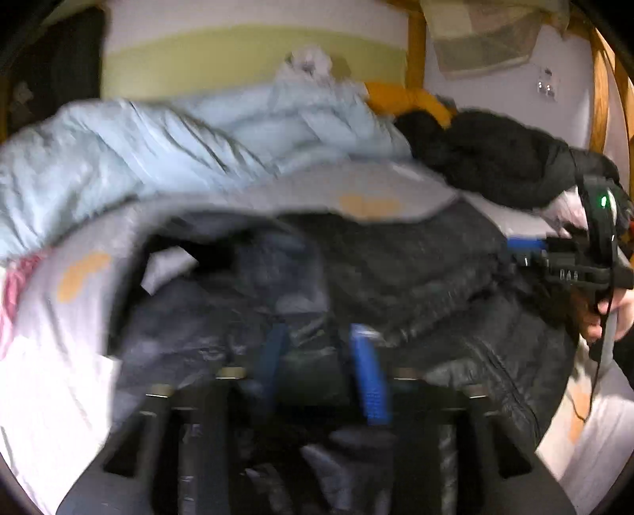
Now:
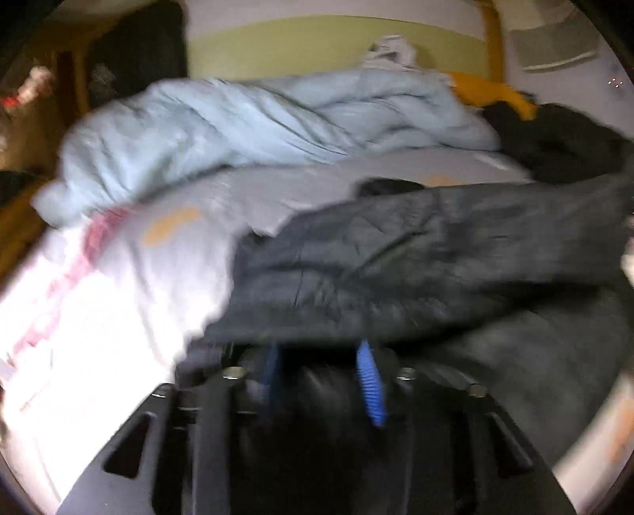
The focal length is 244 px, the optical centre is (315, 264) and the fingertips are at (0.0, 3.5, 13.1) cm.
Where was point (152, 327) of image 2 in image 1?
[77, 397]
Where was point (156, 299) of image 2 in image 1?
[75, 368]
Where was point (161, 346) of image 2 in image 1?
[89, 413]
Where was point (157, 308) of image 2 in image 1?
[79, 376]
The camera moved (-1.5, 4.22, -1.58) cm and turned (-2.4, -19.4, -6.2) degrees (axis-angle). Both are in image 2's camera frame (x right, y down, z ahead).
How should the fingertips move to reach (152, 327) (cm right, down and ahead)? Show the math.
Same point in image 1: (77, 397)
Lens distortion: too large to triangulate
Depth ≈ 21.8 cm
Right of the camera ≈ -17.9 cm
Down from the camera ≈ 7.0 cm
From the fingertips = (right, down, depth) - fingertips = (-17.9, 7.0, 21.8) - (0.0, 3.5, 13.1) = (-17.9, 3.5, 8.7) cm
Between the fingers? no
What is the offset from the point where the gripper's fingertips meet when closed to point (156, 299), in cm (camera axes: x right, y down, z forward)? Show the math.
Same point in image 1: (75, 368)
Lens distortion: too large to triangulate
Depth ≈ 25.5 cm
Right of the camera ≈ -19.7 cm
Down from the camera ≈ 4.4 cm
From the fingertips = (right, down, depth) - fingertips = (-19.7, 4.4, 25.5) - (0.0, 3.5, 13.1) = (-19.7, 0.9, 12.4) cm
Between the fingers? no
